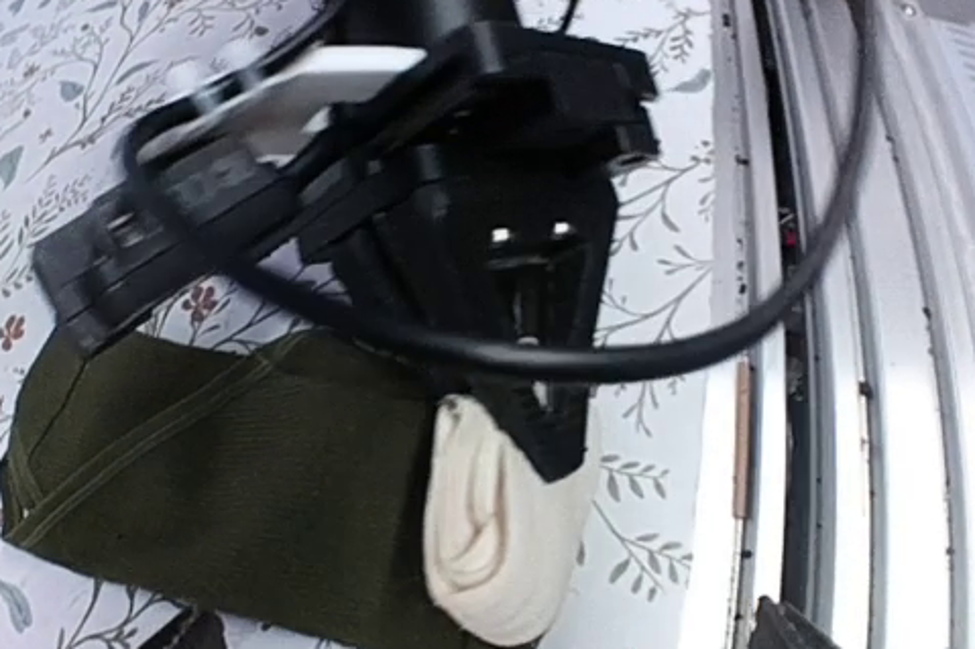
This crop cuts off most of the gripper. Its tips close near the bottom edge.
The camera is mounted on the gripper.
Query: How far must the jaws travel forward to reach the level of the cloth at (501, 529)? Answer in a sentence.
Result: The forward offset of the cloth at (501, 529) from the gripper's fingertips along the gripper's axis is 2.1 inches.
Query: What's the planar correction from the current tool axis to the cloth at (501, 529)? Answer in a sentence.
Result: To line the gripper up with the cloth at (501, 529) in its own frame, it should move 0.1 inches right and 1.0 inches down.
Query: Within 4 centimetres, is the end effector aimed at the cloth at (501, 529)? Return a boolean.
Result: true
